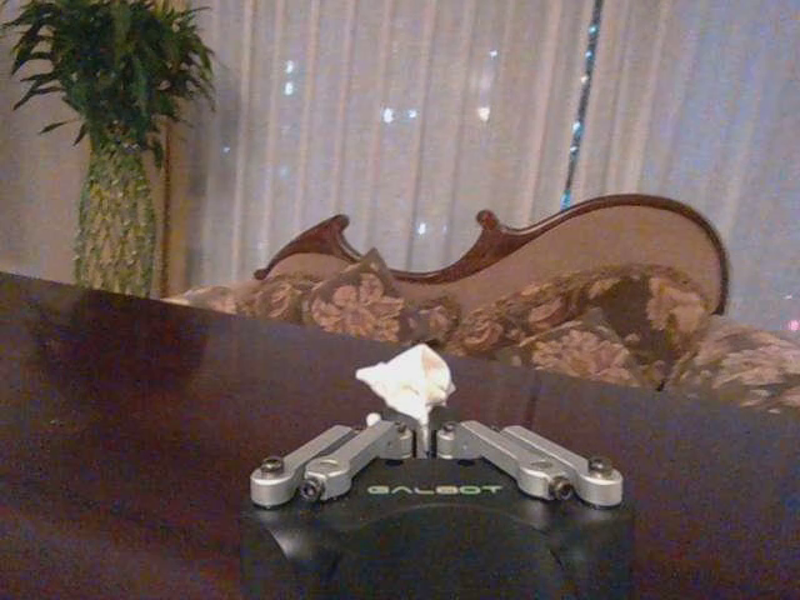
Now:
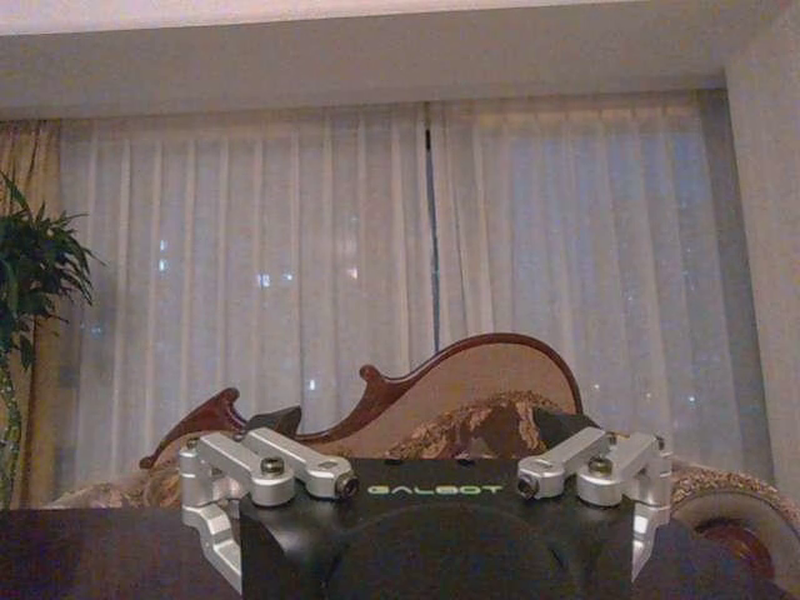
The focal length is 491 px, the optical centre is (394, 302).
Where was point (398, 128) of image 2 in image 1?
out of view
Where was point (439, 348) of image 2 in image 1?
[569, 202]
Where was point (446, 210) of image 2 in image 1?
[613, 35]
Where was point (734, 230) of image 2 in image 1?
out of view
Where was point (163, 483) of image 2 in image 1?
[272, 296]
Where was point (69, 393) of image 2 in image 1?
[197, 199]
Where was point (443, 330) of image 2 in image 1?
[578, 182]
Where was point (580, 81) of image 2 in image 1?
out of view
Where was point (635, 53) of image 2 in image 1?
out of view
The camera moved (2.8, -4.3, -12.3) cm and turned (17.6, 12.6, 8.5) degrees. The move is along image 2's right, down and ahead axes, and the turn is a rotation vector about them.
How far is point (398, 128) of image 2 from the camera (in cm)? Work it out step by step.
Match in image 1: out of view, so can't triangulate
Depth ≈ 271.6 cm
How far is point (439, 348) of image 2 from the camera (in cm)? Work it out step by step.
Match in image 1: (569, 202)
Lens distortion: small
With the camera's turn undone = (569, 202) rotated by (-17.6, -12.6, -8.5) degrees = (447, 340)
Disparity in x = 447 - 439 = 8 px, too small to triangulate
Depth ≈ 256.5 cm
